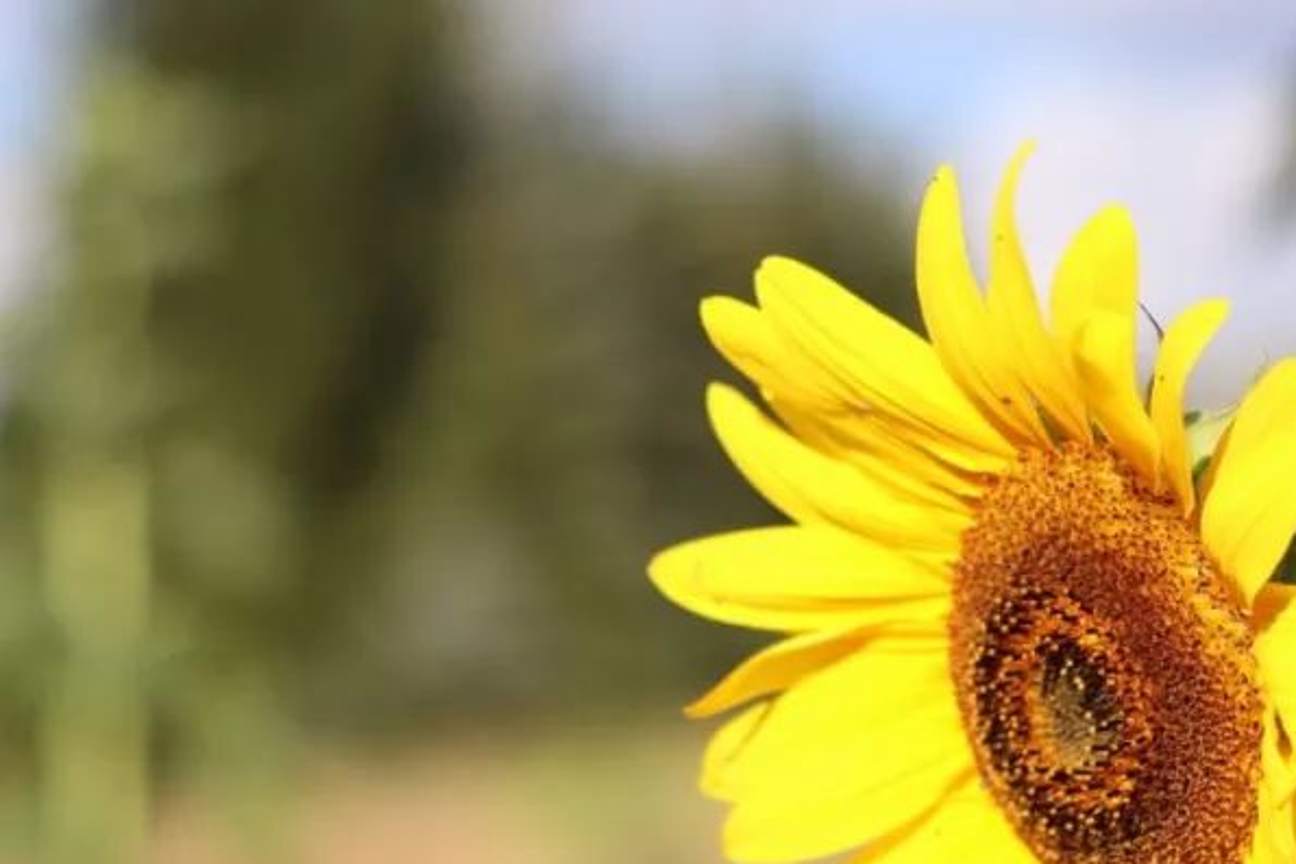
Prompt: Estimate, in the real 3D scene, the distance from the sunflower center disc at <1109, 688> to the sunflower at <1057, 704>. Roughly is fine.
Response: 1 centimetre

